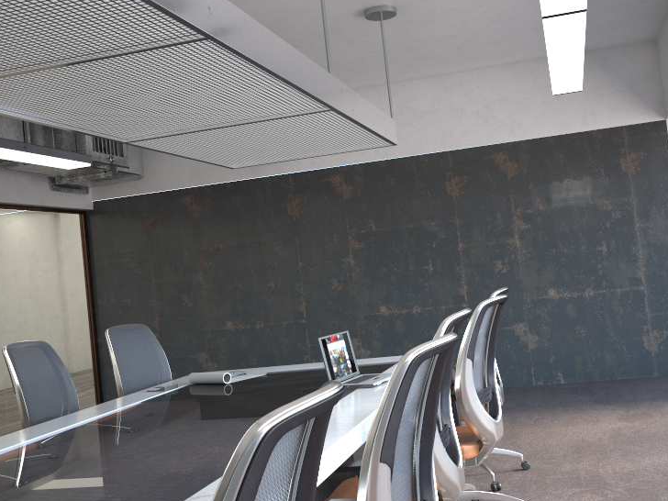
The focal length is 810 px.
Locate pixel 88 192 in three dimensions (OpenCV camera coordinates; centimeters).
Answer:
(-287, -69, 969)

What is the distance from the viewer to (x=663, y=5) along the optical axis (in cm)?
682

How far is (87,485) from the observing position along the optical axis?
279 centimetres

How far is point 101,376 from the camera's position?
385 inches

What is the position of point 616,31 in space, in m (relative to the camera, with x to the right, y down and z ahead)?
(2.67, -2.07, 7.51)

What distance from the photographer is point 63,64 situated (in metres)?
3.24

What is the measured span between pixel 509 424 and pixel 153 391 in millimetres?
2937

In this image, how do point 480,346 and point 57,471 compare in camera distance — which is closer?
point 57,471

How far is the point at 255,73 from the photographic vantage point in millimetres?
3746

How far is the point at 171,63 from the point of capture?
11.3 feet

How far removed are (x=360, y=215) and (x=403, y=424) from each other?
262 inches

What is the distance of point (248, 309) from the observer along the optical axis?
925 cm

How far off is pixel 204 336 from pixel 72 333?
147 cm

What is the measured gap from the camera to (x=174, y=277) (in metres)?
9.51

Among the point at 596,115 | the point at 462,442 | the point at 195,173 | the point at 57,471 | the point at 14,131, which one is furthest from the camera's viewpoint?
the point at 195,173

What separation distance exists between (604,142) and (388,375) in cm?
474

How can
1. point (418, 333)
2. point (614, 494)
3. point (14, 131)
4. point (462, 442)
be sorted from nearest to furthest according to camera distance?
point (462, 442) → point (614, 494) → point (14, 131) → point (418, 333)

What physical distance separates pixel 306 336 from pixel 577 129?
3647 mm

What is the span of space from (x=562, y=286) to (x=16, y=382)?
5456mm

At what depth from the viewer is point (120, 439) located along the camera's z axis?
3.61 m

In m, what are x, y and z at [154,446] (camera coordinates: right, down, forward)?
(-0.72, 0.79, 3.36)

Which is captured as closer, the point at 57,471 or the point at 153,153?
the point at 57,471
